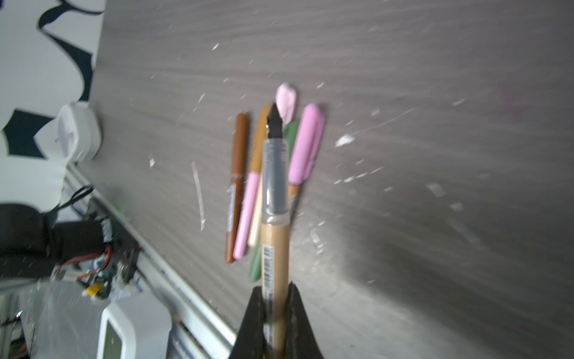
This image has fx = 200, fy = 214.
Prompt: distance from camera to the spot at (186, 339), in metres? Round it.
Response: 0.23 metres

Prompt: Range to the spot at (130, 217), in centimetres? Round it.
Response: 33 centimetres

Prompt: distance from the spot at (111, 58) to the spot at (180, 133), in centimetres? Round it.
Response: 30 centimetres

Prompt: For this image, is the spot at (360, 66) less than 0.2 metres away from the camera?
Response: yes

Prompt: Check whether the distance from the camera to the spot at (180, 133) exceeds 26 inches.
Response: no

